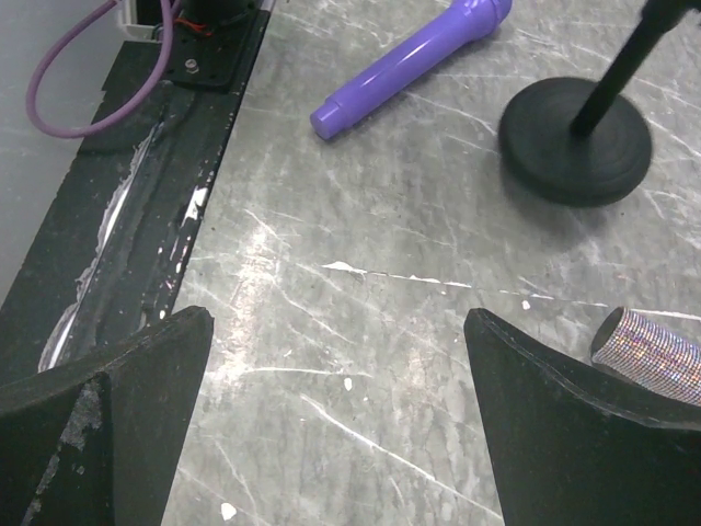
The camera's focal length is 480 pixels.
please estimate depth for the surface at (246, 38)
Round it. Reply in plain English. That's 46 cm.
How far away does the surface at (285, 330) sit from the point where this was shot? Round it. Reply in plain English. It's about 34 cm away.
Pick the farther one: the surface at (315, 400) or the surface at (507, 49). Reply in plain English. The surface at (507, 49).
does the surface at (372, 111) sit further than 70 cm away from the lens No
Camera-to-surface at (200, 375) range? Round it. Reply in plain English. The surface at (200, 375) sits about 14 cm away.
For this image, determine the depth of the surface at (493, 255). Round it. Reply in plain English. The depth is 37 cm.
